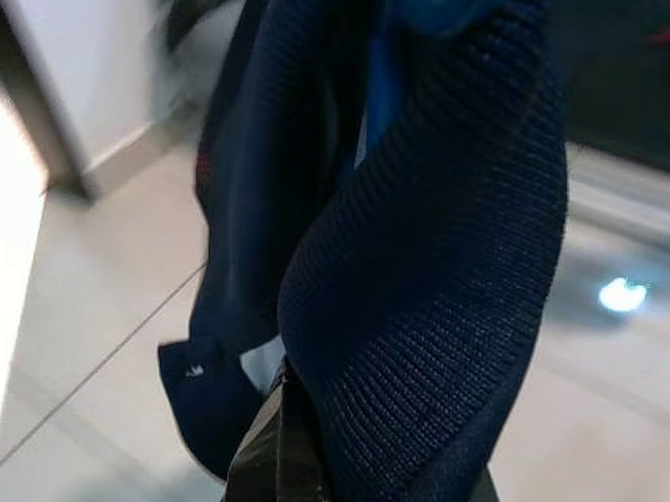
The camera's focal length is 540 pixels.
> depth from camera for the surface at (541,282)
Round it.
roughly 6 cm
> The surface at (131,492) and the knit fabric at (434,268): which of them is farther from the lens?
the surface at (131,492)
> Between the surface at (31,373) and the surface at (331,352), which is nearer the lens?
the surface at (331,352)
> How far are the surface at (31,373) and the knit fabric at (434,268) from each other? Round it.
roughly 102 cm
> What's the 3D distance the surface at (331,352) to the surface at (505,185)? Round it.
roughly 3 cm
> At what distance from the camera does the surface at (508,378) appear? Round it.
roughly 6 cm
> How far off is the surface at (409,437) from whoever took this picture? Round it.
roughly 6 cm
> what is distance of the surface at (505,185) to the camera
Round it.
roughly 6 cm
